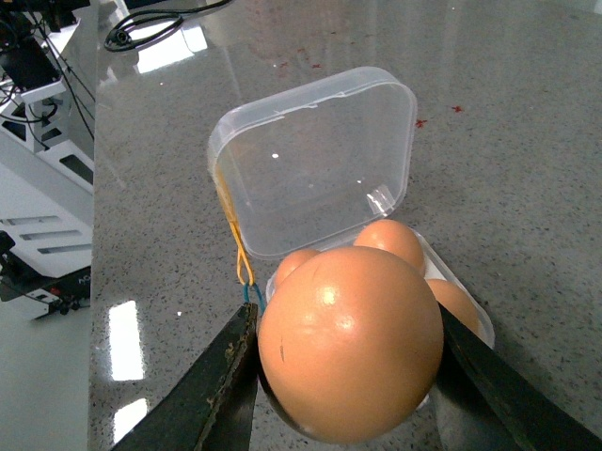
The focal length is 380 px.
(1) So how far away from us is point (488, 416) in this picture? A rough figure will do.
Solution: 7 centimeters.
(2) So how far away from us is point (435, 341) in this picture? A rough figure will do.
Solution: 8 centimeters.
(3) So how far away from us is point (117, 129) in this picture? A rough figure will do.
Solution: 48 centimeters.
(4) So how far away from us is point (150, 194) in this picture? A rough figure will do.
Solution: 37 centimeters.
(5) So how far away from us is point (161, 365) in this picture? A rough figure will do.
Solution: 24 centimeters.
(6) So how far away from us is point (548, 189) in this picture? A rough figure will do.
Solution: 29 centimeters.
